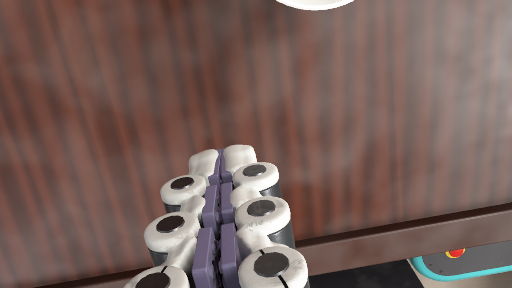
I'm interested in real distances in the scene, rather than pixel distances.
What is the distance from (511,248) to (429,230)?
0.847m

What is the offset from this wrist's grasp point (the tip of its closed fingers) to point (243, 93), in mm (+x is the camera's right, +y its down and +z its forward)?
(2, -53, 140)

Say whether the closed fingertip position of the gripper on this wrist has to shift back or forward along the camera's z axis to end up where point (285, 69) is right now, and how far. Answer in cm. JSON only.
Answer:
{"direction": "forward", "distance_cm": 13.6}

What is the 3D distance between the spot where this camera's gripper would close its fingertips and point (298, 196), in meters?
0.180

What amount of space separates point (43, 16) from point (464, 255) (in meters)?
1.036

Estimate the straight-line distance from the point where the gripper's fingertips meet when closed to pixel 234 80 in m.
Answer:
0.150

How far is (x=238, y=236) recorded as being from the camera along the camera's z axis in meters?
0.103

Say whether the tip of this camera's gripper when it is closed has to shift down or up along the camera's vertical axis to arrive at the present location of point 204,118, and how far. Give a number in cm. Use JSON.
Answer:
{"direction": "up", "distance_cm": 3.6}

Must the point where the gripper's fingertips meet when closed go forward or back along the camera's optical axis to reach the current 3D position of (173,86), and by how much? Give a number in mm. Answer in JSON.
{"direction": "forward", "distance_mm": 135}

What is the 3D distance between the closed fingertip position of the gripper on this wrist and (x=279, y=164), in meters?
0.164

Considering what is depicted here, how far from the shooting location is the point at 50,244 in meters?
0.324

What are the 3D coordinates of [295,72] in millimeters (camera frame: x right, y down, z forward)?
(27, -49, 285)

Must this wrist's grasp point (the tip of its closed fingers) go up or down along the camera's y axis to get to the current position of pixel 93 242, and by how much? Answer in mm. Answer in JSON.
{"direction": "down", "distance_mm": 59}

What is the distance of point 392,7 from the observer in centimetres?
27.3

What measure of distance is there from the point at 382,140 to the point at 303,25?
10.4 centimetres

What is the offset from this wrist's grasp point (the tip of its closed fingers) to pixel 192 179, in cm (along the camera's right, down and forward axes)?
(-1.0, -0.6, -1.4)

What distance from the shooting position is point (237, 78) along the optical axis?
284mm

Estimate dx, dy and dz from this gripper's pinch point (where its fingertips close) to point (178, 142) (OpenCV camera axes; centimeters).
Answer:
(-4.5, -1.9, 15.1)

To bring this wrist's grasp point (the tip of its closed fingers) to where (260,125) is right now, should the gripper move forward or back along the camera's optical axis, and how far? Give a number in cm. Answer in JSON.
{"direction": "forward", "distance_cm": 14.9}

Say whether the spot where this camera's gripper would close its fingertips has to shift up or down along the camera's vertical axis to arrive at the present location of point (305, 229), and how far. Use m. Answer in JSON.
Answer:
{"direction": "down", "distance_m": 0.051}
